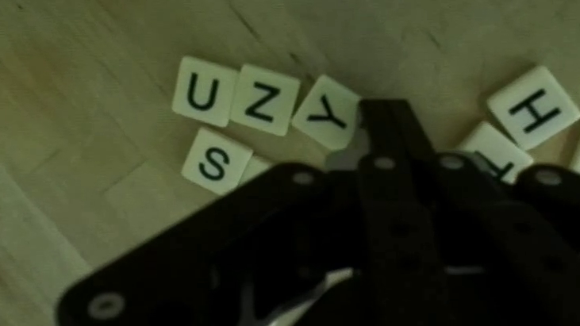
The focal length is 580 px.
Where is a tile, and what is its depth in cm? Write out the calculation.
Position in the image: (534, 109)
Edges: (504, 128), (563, 89)
Apparent size = √((563 - 504)² + (128 - 89)²) = 71 px
Real size ≈ 1.9 cm
Depth = focal length × real size / apparent size = 580 × 1.9 / 71 = 15.5 cm
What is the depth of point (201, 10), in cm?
17.9
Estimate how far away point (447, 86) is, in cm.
17.1
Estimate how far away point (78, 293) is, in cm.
8.8
